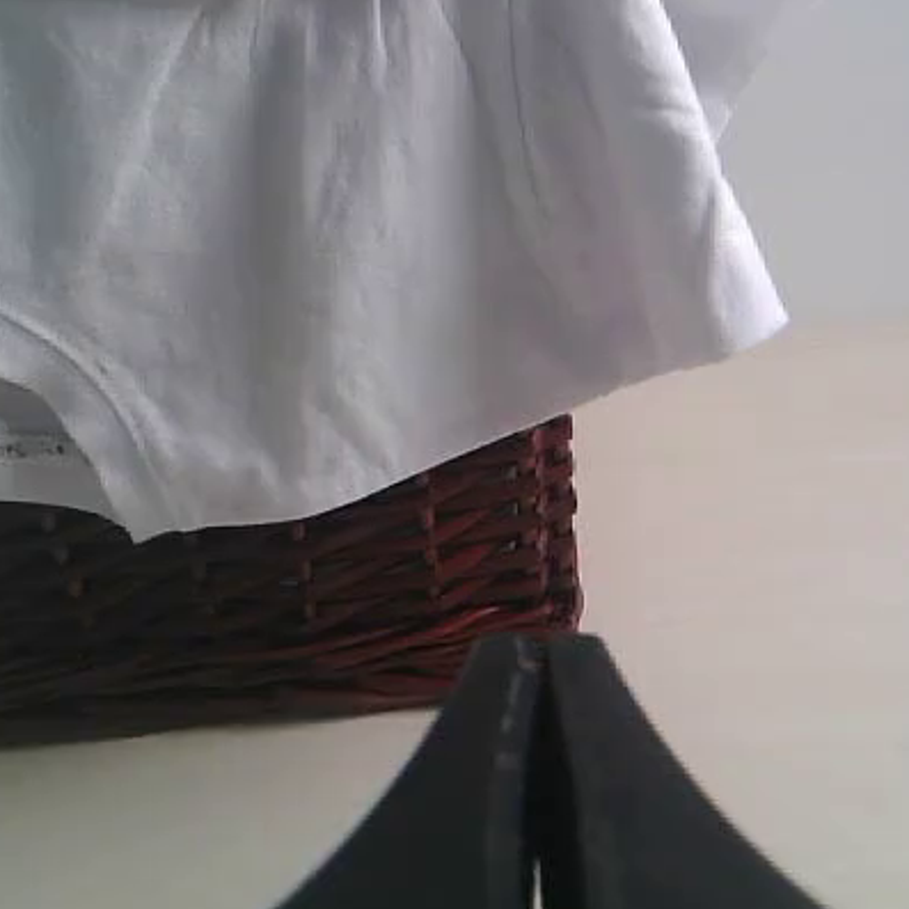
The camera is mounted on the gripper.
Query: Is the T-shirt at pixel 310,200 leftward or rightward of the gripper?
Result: left
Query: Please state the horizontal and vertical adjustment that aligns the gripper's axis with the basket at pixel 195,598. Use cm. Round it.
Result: 12 left and 13 down
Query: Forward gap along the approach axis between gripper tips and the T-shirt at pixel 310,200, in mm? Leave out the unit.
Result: 223
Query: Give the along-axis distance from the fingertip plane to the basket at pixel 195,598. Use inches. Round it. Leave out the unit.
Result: 10
